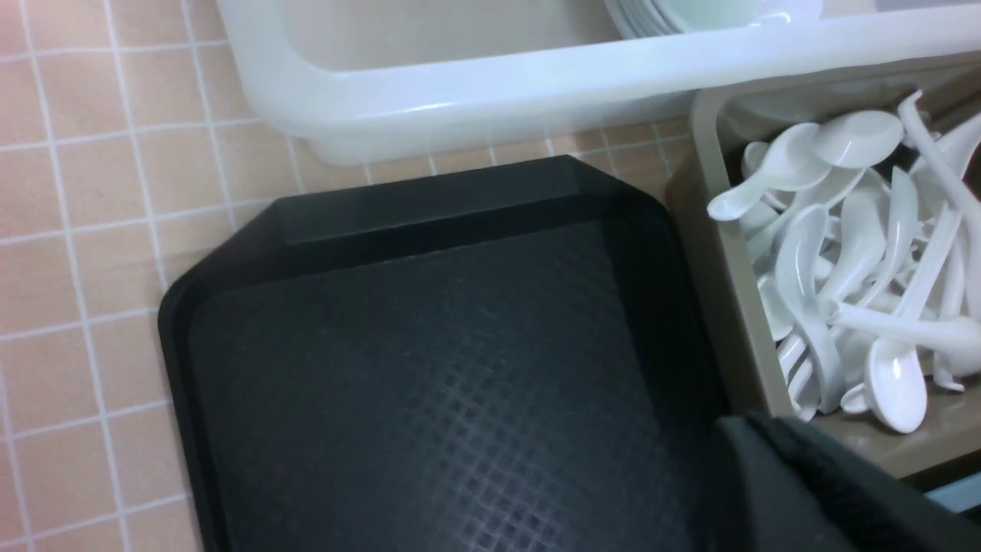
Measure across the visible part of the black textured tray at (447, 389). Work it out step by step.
Real size: about 30.8 cm
Opposite edges: (166, 364), (710, 351)
Size in pixels = sqrt((710 - 166)^2 + (364 - 351)^2) = 544 px
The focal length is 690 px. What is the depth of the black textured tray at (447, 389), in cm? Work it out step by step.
Depth = focal length * real size / size in pixels = 690 * 30.8 / 544 = 39.1 cm
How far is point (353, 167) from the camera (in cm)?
40.1
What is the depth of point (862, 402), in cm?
41.4
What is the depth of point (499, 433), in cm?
39.5
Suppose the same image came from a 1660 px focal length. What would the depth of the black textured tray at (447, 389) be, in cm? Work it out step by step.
Depth = focal length * real size / size in pixels = 1660 * 30.8 / 544 = 94.0 cm
